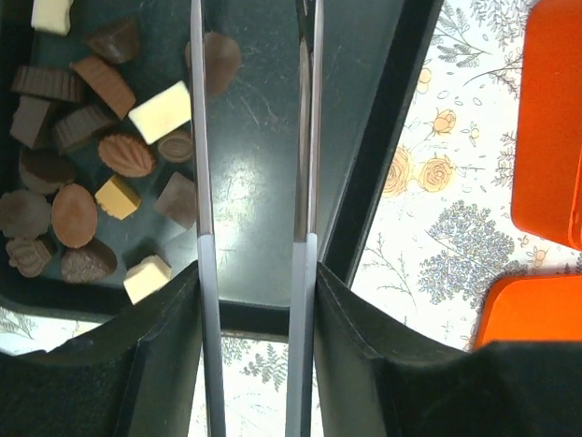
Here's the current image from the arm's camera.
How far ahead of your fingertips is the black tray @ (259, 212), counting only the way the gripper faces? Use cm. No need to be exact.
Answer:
Approximately 10 cm
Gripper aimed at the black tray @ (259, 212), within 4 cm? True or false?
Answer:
False
